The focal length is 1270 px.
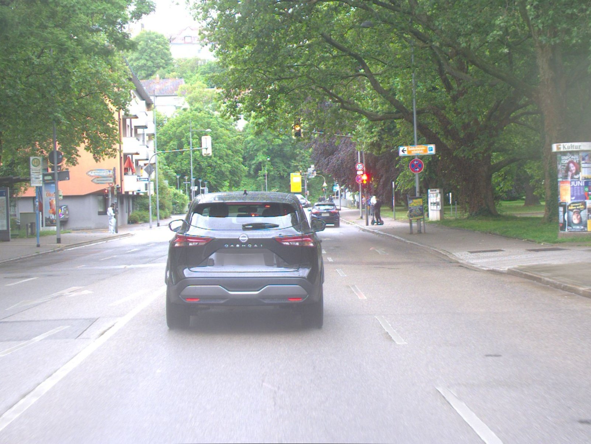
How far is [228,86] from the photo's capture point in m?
62.2

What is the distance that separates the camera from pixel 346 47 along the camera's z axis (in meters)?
62.7

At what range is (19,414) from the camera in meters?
8.97

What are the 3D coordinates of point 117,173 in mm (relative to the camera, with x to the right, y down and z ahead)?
(-10503, -2851, 74494)

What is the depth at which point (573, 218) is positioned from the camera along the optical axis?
37.0 m

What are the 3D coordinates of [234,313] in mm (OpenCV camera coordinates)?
(-661, 993, 13749)

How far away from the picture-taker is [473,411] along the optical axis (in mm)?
9295

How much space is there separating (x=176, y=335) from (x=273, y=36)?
36.7 meters

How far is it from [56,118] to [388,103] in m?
24.8

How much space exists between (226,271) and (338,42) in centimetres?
4756

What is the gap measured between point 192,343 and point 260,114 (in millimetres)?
51187

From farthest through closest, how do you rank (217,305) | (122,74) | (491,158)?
(491,158), (122,74), (217,305)

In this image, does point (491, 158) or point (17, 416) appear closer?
point (17, 416)

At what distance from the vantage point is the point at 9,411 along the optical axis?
903 cm

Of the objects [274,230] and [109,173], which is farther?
[109,173]

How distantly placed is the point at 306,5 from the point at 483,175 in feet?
49.8

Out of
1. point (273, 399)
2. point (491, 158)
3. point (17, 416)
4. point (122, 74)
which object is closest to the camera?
point (17, 416)

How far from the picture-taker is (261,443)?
26.4 ft

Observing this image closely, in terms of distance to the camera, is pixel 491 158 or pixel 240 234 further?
pixel 491 158

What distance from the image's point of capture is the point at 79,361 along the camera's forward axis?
11905mm

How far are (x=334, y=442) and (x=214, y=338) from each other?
587 cm

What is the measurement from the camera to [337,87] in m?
64.3

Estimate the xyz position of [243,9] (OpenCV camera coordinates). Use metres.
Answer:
(-2.10, -8.45, 50.82)
